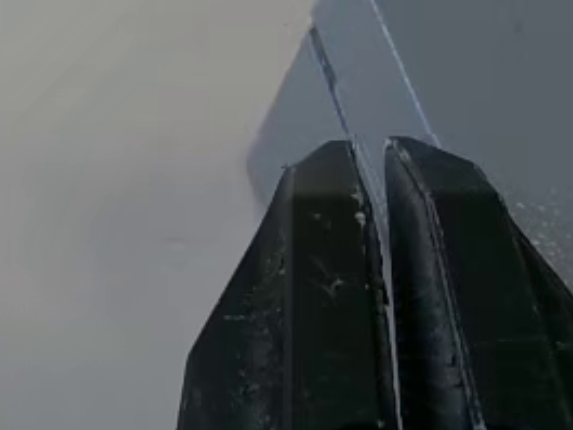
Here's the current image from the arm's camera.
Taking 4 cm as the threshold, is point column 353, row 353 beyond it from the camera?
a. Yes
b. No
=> a. Yes
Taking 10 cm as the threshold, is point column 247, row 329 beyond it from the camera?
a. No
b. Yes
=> a. No
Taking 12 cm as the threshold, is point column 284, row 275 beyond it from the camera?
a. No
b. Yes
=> a. No
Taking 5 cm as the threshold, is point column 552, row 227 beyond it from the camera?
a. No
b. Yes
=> b. Yes
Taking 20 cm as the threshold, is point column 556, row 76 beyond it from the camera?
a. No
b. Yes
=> a. No
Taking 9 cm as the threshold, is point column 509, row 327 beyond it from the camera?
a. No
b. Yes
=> a. No
